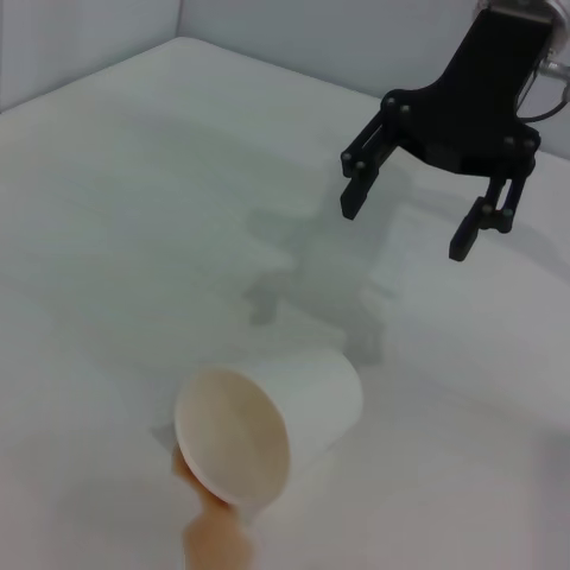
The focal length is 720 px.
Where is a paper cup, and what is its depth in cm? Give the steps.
Pixel: (254, 422)
Edge pixels: (221, 366), (313, 462)
Size in pixels = √((313 − 221)² + (462 − 366)²) = 133 px
Physical size ≈ 6.4 cm
Distance from the camera = focal length × physical size / size in pixels = 720 × 6.4 / 133 = 34.6 cm
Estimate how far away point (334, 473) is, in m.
0.390
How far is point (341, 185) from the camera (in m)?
0.682
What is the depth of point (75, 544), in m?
0.326
